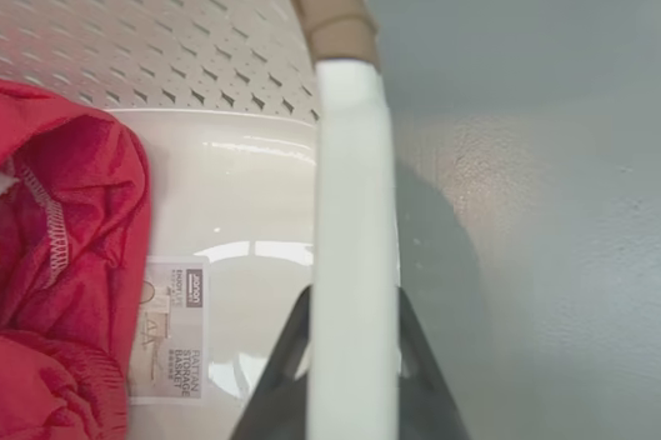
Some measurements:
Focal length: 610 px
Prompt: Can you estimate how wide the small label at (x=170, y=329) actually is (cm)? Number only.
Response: 2.6

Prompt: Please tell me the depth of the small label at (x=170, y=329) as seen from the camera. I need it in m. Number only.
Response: 0.232

